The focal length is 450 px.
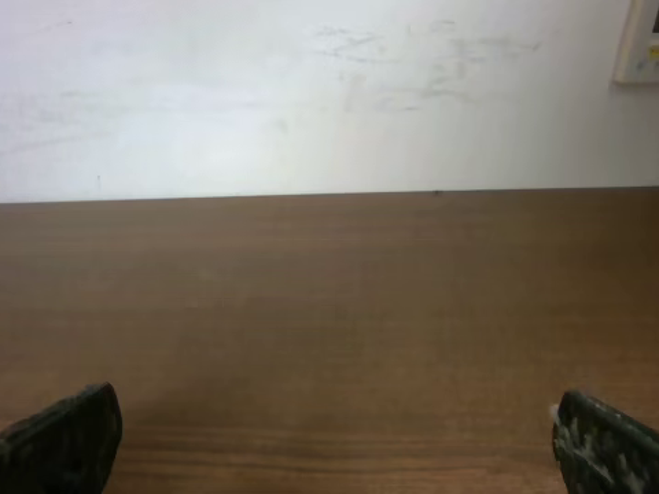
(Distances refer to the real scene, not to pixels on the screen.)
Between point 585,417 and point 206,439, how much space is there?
26.0cm

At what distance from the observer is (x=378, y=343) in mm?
360

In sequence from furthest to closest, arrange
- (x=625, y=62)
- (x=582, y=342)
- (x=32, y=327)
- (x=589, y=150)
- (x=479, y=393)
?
1. (x=589, y=150)
2. (x=625, y=62)
3. (x=32, y=327)
4. (x=582, y=342)
5. (x=479, y=393)

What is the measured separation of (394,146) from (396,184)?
5.5 cm

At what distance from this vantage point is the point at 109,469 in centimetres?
9.3

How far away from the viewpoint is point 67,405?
0.08 metres

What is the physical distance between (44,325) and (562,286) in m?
0.48

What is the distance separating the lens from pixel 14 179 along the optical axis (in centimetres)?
63.6

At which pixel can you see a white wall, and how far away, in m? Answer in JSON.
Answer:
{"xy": [316, 95], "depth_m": 0.566}

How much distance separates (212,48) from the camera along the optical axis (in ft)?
1.78

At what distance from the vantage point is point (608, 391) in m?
0.30

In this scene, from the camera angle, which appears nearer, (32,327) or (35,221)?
(32,327)

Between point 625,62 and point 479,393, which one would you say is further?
point 625,62

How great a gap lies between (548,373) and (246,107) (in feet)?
1.51

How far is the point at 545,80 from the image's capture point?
21.50 inches

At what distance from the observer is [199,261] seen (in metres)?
0.49

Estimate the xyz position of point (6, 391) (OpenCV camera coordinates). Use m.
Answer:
(-0.240, 0.108, 0.335)

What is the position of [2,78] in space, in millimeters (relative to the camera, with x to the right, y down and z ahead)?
(-414, -213, 569)
